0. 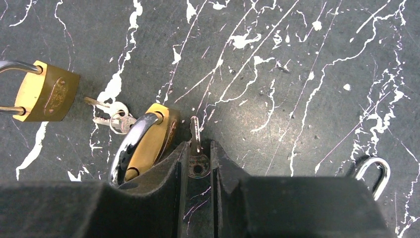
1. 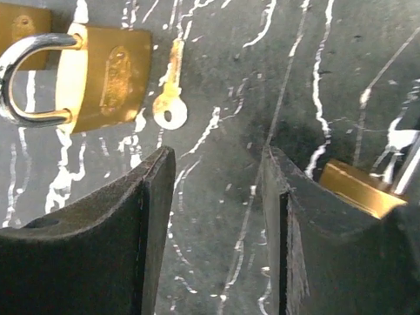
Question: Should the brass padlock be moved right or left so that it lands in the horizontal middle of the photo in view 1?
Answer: right

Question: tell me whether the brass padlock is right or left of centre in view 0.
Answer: left

